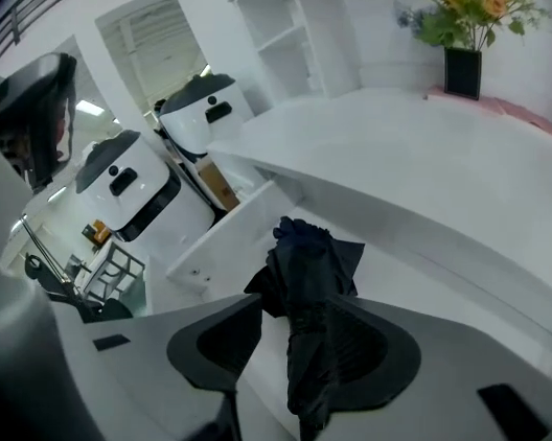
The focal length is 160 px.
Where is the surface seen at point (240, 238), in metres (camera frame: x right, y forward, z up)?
(-0.062, 0.280, -0.032)

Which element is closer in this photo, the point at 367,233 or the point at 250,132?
the point at 367,233

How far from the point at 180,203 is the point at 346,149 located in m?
1.02

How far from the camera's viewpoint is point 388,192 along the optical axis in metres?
0.11

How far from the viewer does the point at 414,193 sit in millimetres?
101

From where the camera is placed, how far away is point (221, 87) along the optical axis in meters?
0.73

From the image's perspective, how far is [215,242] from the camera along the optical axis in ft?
0.84

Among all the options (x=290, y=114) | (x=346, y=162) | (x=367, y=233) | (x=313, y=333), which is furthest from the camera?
(x=290, y=114)

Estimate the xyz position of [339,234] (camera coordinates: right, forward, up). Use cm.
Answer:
(10.5, 25.1, -2.4)

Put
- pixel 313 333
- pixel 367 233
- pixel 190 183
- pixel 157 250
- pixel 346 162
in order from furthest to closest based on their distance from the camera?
pixel 190 183
pixel 157 250
pixel 367 233
pixel 346 162
pixel 313 333

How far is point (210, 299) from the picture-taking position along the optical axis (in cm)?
26.4

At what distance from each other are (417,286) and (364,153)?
18.6cm

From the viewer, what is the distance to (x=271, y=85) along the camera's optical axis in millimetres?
534

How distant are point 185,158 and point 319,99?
87.3cm

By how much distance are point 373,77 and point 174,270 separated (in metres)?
0.79

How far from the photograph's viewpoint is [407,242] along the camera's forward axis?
0.15m

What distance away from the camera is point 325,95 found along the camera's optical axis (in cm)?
40.2

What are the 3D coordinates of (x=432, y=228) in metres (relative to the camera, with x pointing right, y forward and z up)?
(0.115, 0.085, -0.007)

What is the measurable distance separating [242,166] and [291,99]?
49.6 centimetres

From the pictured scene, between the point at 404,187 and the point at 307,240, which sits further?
the point at 307,240

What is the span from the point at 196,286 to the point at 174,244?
864 millimetres

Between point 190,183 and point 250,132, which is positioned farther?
point 190,183

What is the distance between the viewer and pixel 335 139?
8.22 inches
